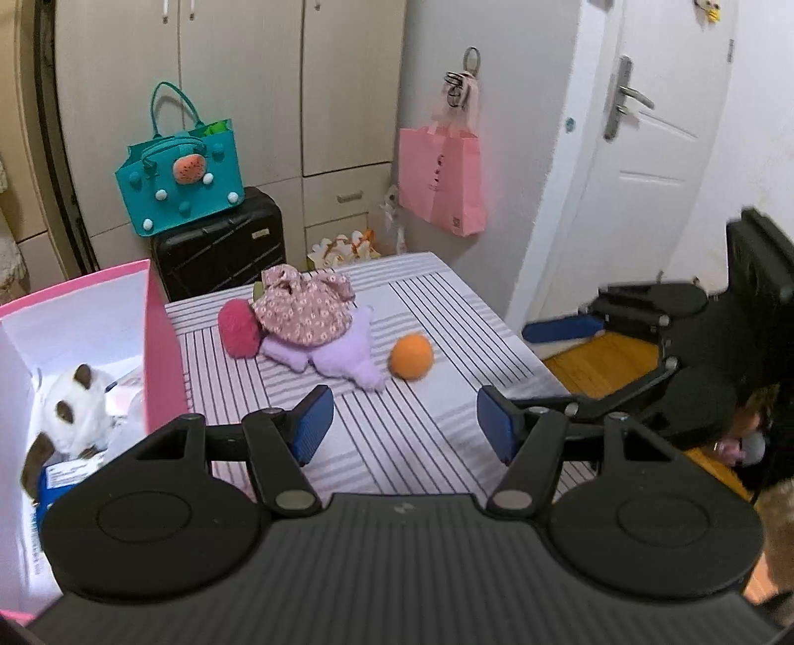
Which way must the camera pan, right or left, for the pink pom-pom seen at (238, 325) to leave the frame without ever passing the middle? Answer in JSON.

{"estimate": "right"}

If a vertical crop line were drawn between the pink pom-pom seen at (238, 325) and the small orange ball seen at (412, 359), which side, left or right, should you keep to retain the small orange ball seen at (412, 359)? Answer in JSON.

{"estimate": "right"}

